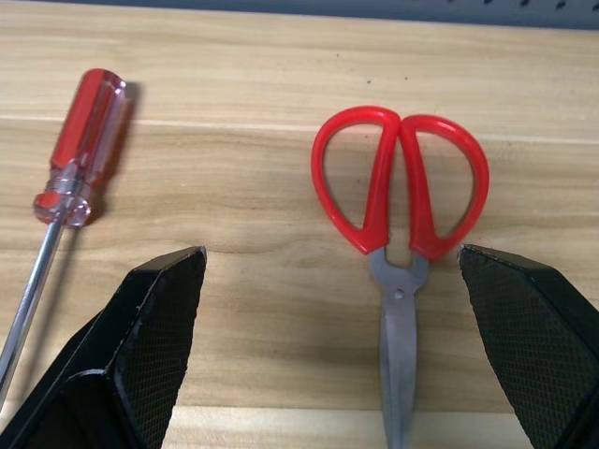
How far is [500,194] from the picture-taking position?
187mm

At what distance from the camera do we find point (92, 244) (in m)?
0.167

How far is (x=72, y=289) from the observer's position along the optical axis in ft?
0.517

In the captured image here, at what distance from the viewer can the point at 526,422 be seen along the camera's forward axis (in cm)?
7.3

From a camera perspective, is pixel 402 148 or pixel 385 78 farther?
pixel 385 78

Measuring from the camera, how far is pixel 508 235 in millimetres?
175

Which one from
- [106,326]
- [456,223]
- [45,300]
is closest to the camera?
[106,326]

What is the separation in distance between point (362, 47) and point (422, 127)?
3.05 inches

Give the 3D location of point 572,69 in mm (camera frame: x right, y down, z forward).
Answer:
(177, -103, 235)

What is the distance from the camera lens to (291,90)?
0.218 meters

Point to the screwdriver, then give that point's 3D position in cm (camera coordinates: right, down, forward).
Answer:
[79, 150], at (-10.5, -3.8, 17.6)

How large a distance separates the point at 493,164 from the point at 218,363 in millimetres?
169

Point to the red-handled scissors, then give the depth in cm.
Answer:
(402, 234), 17.4 cm

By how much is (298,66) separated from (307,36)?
3.1 cm

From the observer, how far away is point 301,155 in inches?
7.65

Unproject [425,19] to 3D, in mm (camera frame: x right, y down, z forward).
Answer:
(92, -152, 264)

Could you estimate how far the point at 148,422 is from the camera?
0.067 metres

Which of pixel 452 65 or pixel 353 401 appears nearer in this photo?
pixel 353 401

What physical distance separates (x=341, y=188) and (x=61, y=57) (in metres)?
0.194
